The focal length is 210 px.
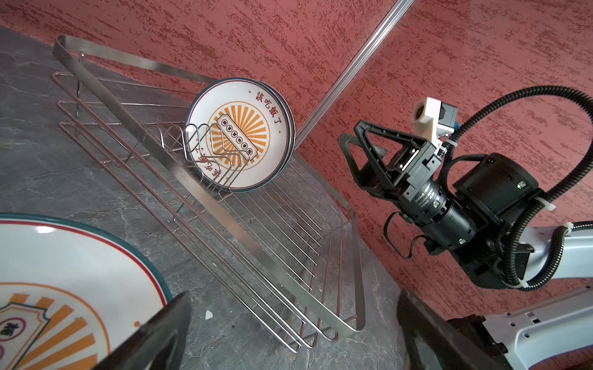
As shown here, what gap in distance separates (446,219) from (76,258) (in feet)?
1.230

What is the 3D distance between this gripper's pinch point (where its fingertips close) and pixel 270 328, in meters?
0.214

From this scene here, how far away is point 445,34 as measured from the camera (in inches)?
27.19

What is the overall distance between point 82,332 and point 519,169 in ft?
1.421

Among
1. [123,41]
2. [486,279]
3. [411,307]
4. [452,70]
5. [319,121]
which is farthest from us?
[319,121]

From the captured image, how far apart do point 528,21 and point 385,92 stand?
388mm

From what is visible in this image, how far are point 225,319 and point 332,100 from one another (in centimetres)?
83.9

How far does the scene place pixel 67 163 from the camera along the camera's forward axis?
23.7 cm

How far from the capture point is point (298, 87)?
766 mm

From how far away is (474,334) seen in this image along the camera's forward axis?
35.3 centimetres

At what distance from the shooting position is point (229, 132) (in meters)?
0.365

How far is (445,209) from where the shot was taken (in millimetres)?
259

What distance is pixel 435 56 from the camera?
0.702 meters

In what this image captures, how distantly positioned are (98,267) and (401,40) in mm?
986

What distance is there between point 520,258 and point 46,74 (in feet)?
2.238

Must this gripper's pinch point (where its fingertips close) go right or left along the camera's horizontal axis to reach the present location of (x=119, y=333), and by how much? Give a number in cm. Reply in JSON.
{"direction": "left", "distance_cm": 13.4}

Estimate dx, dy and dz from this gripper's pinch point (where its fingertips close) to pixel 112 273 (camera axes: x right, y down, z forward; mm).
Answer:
(-152, 19, 80)

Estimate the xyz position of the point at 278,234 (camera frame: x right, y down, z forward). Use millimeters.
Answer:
(-31, 94, 417)

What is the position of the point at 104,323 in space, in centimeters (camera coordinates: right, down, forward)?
(-14.5, 10.0, 15.9)

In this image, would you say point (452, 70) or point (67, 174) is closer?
point (67, 174)

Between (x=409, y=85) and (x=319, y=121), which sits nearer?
(x=409, y=85)

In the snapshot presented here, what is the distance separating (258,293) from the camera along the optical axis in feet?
0.952

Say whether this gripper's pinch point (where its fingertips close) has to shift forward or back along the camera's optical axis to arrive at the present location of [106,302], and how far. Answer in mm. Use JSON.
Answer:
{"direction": "forward", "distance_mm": 70}

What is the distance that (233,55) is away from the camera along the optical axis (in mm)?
548

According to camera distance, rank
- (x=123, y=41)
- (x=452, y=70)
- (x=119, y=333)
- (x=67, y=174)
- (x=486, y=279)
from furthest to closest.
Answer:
(x=452, y=70)
(x=123, y=41)
(x=486, y=279)
(x=67, y=174)
(x=119, y=333)

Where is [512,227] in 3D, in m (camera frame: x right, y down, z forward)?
(0.259, 0.048, 0.246)
